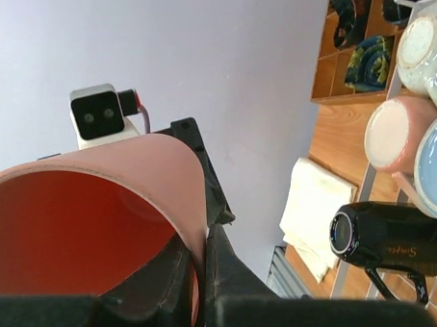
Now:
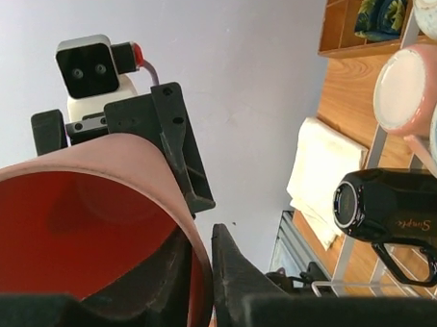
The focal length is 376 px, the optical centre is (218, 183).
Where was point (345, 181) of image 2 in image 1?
[340, 212]
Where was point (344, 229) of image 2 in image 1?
[340, 255]
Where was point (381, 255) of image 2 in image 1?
[373, 279]
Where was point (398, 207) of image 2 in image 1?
[387, 235]
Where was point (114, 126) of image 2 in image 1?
hidden
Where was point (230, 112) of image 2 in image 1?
[228, 150]
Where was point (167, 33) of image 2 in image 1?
[172, 76]
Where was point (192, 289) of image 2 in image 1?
moved
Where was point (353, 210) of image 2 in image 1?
[348, 237]
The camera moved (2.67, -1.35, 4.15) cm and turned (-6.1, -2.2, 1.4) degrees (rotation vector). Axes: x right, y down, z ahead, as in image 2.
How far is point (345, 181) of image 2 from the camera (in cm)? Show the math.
In image 1: (340, 212)
Lens distortion: small
With the camera's turn undone = (340, 212) rotated by (6.1, 2.2, -1.4) degrees = (356, 169)
Parallax in y = 169 - 181 = -12 px
Pixels from centre = 169 - 183 = -14 px
Depth = (focal length · move down - pixels from centre · move ahead) / parallax = (376 · (-1.35) - (-14) · 4.15) / (-12) = (-507.6 - (-58.1)) / (-12) = -449.5 / (-12) = 37.5 cm
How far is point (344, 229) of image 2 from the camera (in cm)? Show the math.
In image 1: (340, 255)
Lens distortion: small
With the camera's turn undone = (340, 255) rotated by (6.1, 2.2, -1.4) degrees = (356, 212)
Parallax in y = 212 - 229 = -17 px
Pixels from centre = 212 - 183 = 29 px
Depth = (focal length · move down - pixels from centre · move ahead) / parallax = (376 · (-1.35) - 29 · 4.15) / (-17) = (-507.6 - 120.35) / (-17) = -627.95 / (-17) = 36.9 cm
